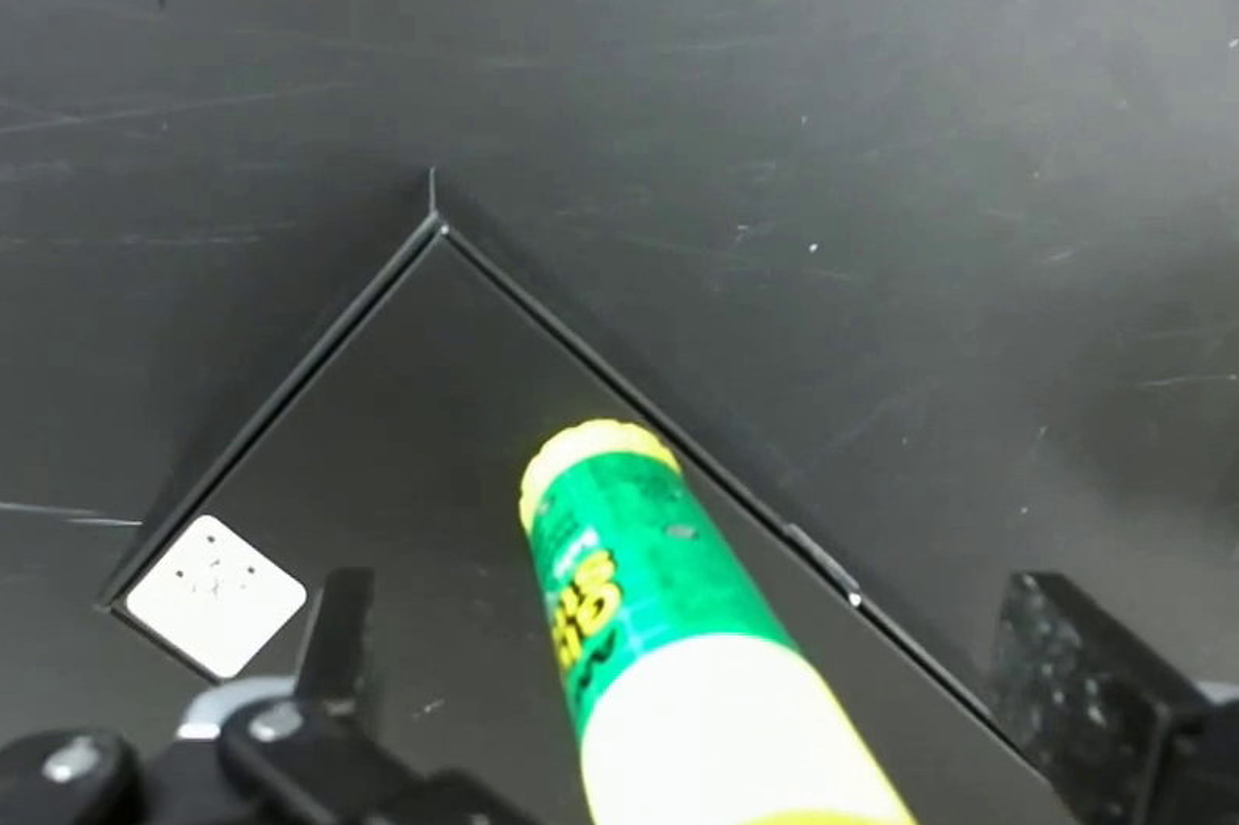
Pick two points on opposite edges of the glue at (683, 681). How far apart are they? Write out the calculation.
True size: about 2.9 cm
Edges: (578, 751), (778, 620)
Size in pixels = sqrt((778 - 578)^2 + (751 - 620)^2) = 239 px
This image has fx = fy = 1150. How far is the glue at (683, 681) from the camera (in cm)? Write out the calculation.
Distance from the camera = focal length * true size / size in pixels = 1150 * 2.9 / 239 = 14.0 cm
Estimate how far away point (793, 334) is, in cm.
28.4
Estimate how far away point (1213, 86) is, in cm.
26.7
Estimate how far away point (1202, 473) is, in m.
0.303
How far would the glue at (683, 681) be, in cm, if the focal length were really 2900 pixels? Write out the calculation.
Distance from the camera = focal length * true size / size in pixels = 2900 * 2.9 / 239 = 35.2 cm
